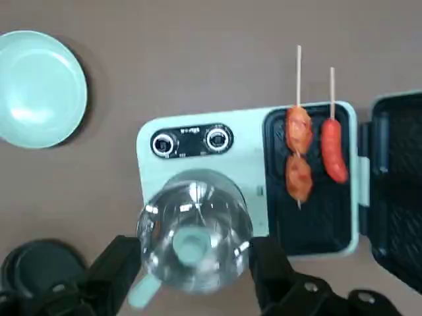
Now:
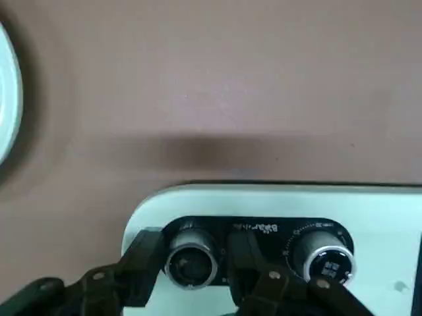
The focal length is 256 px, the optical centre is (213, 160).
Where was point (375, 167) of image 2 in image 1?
[255, 104]
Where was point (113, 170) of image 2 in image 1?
[129, 121]
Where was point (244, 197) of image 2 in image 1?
[183, 118]
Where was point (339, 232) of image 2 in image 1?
[225, 128]
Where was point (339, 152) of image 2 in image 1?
[236, 98]
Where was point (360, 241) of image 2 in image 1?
[236, 132]
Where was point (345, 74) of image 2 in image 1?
[232, 60]
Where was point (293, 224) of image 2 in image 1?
[206, 127]
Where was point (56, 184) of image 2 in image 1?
[103, 131]
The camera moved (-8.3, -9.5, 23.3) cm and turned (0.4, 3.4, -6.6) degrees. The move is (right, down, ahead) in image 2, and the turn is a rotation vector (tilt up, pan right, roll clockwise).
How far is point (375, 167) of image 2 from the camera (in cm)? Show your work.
Same point in image 1: (255, 104)
Lens distortion: small
Corrected for the turn = (255, 104) rotated by (-0.4, -3.4, 6.6) degrees = (245, 111)
Disparity in x = 245 − 375 = -130 px
Pixels from centre = 245 − 213 = 32 px
Depth = (focal length × move right − pixels from centre × move ahead) ÷ disparity = (256 × (-8.3) − 32 × 23.3) ÷ (-130) = (-2124.8 − 745.6) ÷ (-130) = -2870.4 ÷ (-130) = 22.1 cm
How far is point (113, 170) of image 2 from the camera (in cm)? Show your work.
Same point in image 1: (129, 121)
Lens distortion: small
Corrected for the turn = (129, 121) rotated by (-0.4, -3.4, 6.6) degrees = (117, 112)
Disparity in y = 112 − 170 = -58 px
Pixels from centre = 112 − 160 = -48 px
Depth = (focal length × move down − pixels from centre × move ahead) ÷ disparity = (256 × (-9.5) − (-48) × 23.3) ÷ (-58) = (-2432 − (-1118.4)) ÷ (-58) = -1313.6 ÷ (-58) = 22.6 cm
